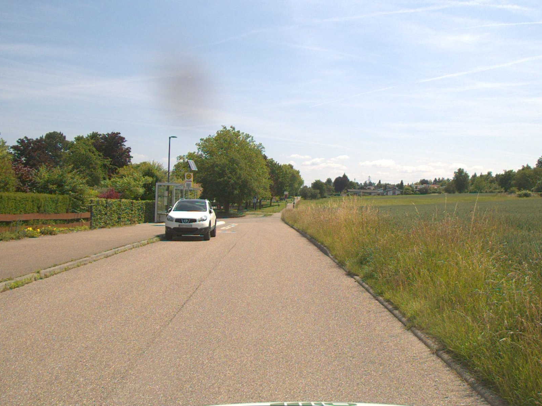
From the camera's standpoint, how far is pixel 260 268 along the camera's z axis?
12.5 meters

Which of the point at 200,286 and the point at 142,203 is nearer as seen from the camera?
the point at 200,286

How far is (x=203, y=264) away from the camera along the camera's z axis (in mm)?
13167

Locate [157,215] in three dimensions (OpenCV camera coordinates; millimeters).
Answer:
(-7451, 754, 36031)

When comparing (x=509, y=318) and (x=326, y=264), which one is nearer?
(x=509, y=318)

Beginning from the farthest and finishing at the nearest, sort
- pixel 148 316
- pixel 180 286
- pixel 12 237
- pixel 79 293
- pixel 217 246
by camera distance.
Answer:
pixel 217 246, pixel 12 237, pixel 180 286, pixel 79 293, pixel 148 316

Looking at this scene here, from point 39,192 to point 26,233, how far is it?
552 cm

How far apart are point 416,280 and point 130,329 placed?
13.6 ft

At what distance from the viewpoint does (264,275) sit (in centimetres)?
1131

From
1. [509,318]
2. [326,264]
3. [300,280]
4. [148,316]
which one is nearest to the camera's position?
[509,318]

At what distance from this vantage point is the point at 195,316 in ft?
23.9

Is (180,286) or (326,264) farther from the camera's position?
(326,264)

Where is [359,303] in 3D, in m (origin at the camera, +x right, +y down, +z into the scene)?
(1.34, 1.46, 8.27)

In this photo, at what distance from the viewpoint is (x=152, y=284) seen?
1009 centimetres

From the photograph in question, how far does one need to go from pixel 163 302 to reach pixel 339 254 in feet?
21.7

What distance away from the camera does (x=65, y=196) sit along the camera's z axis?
2172 cm

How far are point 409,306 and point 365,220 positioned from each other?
7.54m

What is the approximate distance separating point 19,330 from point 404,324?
454cm

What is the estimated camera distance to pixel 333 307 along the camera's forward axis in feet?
26.1

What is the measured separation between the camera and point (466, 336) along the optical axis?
525 centimetres

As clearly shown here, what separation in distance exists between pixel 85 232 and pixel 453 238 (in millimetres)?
17949

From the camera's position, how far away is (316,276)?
36.8 feet

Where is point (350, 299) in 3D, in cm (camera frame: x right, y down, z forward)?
(124, 144, 855)
